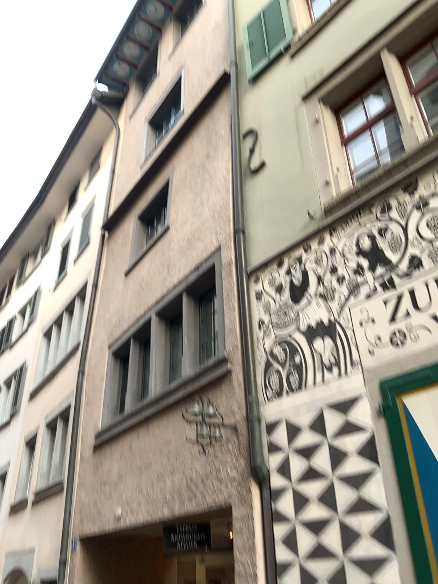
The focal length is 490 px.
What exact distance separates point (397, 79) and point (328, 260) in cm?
185

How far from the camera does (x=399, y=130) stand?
14.4 feet

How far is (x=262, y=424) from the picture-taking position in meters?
4.27

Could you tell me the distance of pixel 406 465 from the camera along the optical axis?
3.20 metres

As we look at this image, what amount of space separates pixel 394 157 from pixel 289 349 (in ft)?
6.12

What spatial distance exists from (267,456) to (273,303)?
1.38 meters

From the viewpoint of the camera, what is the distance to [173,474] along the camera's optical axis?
16.4 ft

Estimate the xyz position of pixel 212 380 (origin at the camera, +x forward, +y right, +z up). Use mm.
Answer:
(4551, -72, -842)

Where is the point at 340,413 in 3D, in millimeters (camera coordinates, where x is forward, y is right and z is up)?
(3727, 915, -933)

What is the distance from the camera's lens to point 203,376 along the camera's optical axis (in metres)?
4.53

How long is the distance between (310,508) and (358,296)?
1664 mm

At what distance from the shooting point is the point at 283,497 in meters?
3.89

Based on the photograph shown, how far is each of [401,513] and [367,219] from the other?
7.38 feet

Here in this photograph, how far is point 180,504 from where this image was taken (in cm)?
488

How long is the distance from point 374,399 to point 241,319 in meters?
1.69

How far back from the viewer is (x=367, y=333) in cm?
376

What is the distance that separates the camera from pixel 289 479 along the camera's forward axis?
388 centimetres

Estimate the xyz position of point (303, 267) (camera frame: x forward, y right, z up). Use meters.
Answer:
(4.48, 0.76, 0.22)
